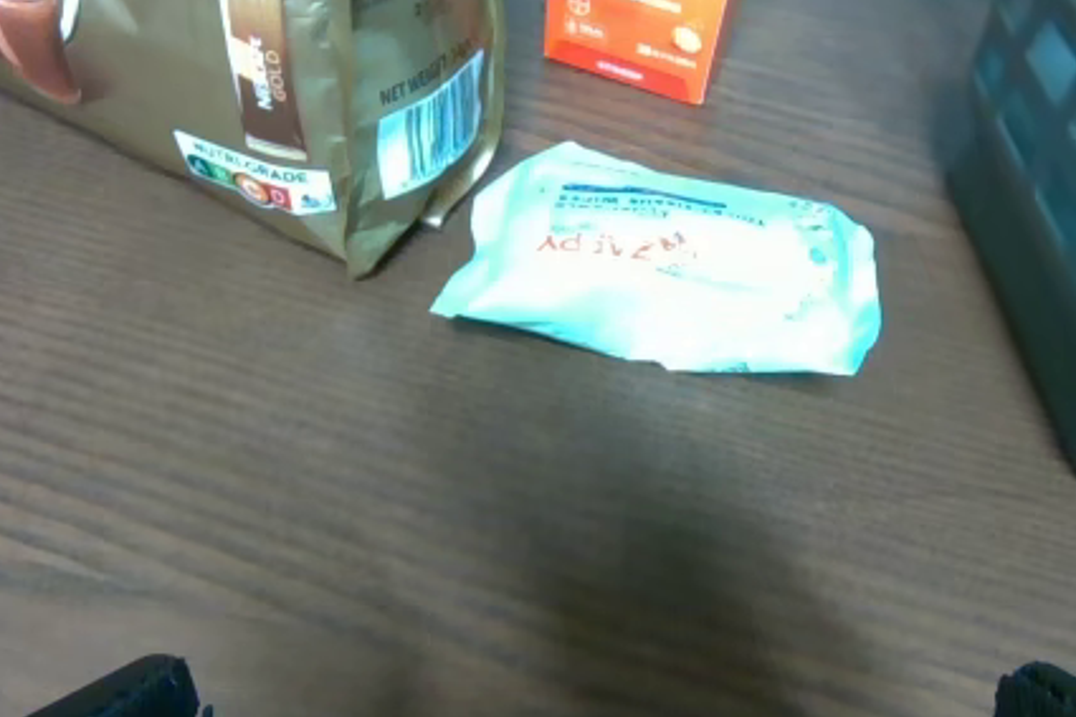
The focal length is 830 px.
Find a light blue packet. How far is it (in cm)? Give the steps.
Location: (694, 274)
Opposite edges: (473, 221), (880, 317)
Apparent span = √((880 - 473)² + (317 - 221)²) = 418 px
Real span ≈ 12.7 cm
Depth = focal length · real span / apparent span = 830 · 12.7 / 418 = 25.2 cm
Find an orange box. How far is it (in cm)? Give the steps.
Location: (636, 8)
Opposite edges: (545, 30), (722, 30)
Apparent span = 722 - 545 = 177 px
Real span ≈ 7.0 cm
Depth = focal length · real span / apparent span = 830 · 7.0 / 177 = 32.8 cm
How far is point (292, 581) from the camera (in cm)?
20.1
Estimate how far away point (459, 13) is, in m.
0.225
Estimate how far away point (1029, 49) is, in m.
0.251
